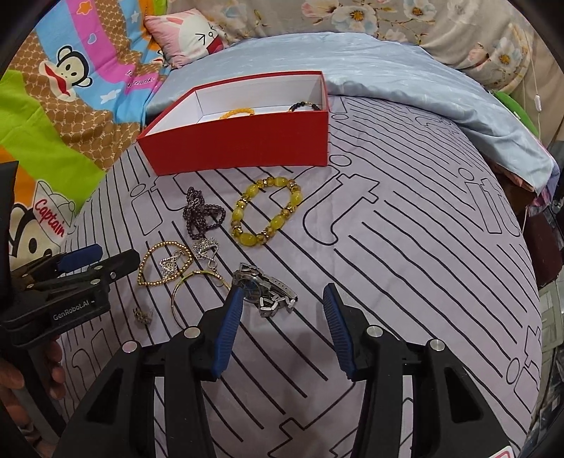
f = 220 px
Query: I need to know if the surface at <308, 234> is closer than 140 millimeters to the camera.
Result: No
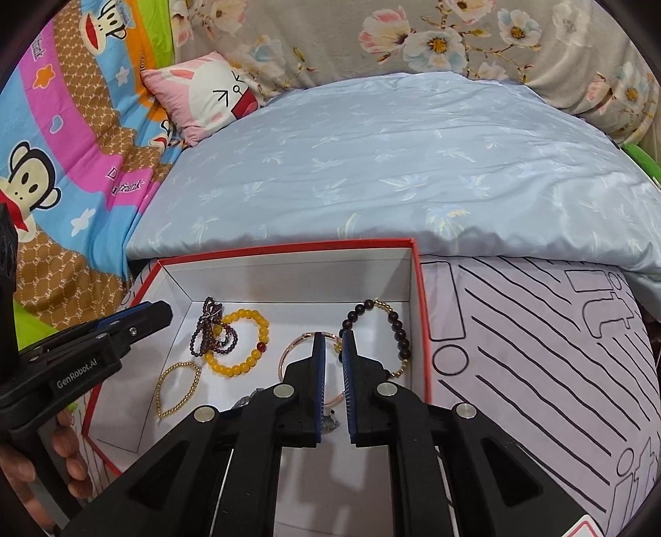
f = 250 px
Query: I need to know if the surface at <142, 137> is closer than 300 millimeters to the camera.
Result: No
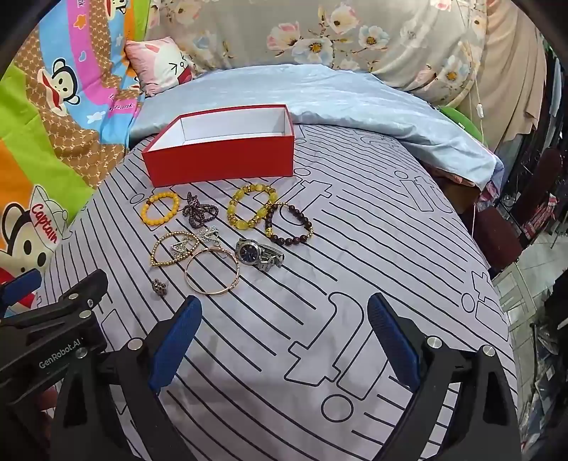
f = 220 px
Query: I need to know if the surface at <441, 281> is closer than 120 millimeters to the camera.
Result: No
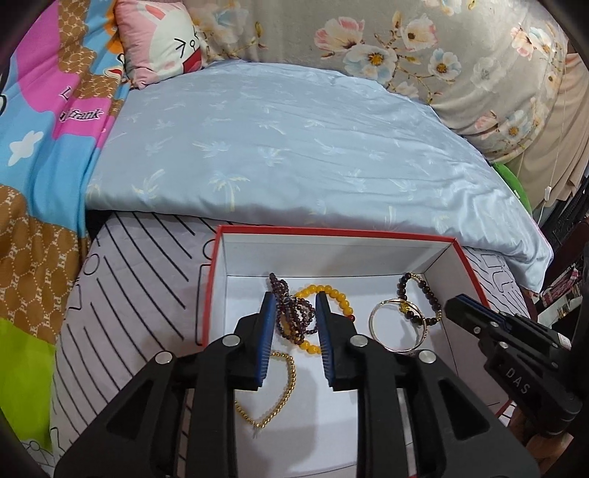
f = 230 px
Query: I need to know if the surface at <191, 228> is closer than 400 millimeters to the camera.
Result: Yes
